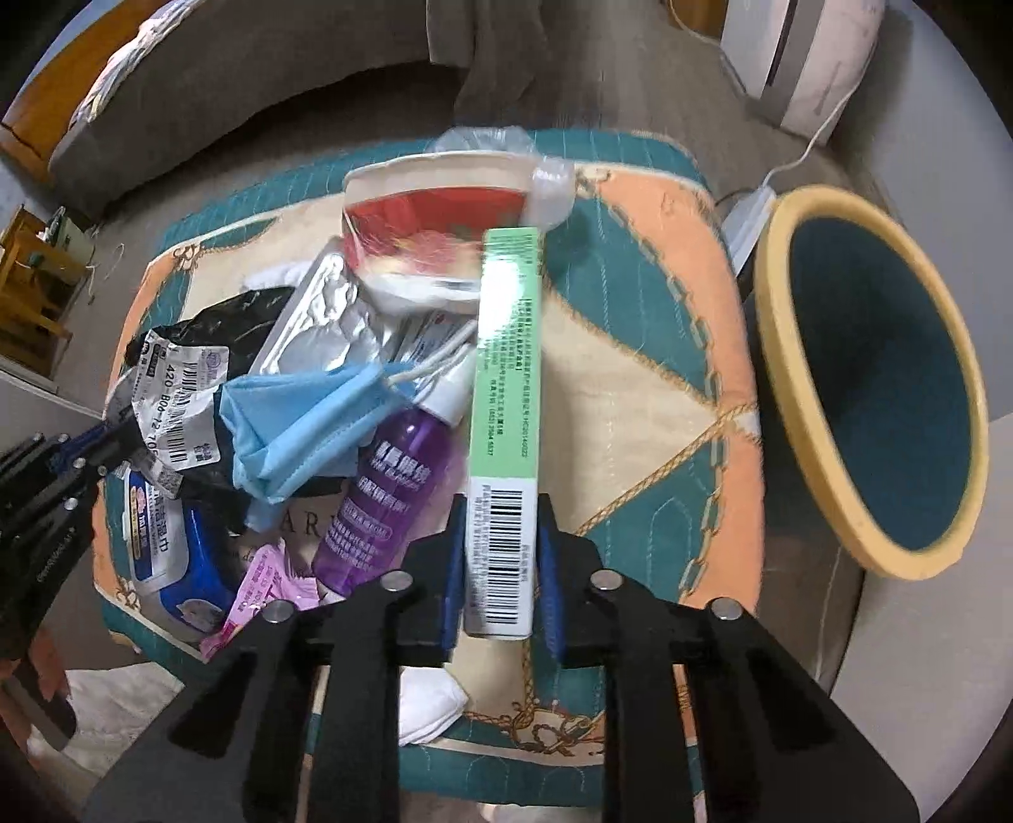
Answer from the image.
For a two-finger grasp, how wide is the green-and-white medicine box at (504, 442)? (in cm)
1.8 cm
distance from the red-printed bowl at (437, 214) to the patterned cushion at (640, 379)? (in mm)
121 mm
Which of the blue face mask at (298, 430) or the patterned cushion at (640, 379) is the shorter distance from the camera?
The blue face mask
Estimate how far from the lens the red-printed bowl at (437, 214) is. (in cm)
16.0 cm
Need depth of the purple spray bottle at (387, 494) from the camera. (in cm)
15.2 cm
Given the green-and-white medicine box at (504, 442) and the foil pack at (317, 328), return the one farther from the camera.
The foil pack
